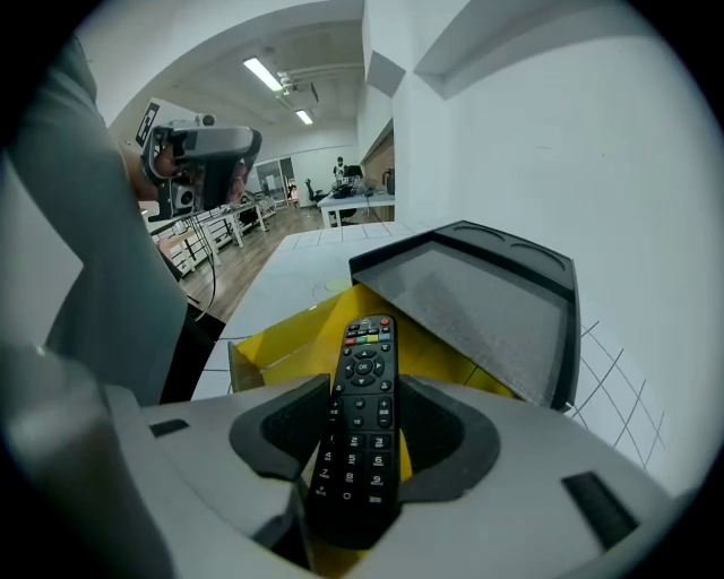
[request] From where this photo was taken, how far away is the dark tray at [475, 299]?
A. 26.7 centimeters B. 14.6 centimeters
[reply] B
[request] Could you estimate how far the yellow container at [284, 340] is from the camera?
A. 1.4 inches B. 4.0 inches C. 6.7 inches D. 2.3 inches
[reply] C
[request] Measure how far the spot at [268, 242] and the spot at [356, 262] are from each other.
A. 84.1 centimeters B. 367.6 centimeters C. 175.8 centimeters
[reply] B
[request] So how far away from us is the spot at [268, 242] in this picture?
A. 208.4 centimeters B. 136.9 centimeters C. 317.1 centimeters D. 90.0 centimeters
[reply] C
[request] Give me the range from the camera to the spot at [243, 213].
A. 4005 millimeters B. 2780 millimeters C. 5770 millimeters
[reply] A
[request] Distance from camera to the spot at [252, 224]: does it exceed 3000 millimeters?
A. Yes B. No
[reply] A
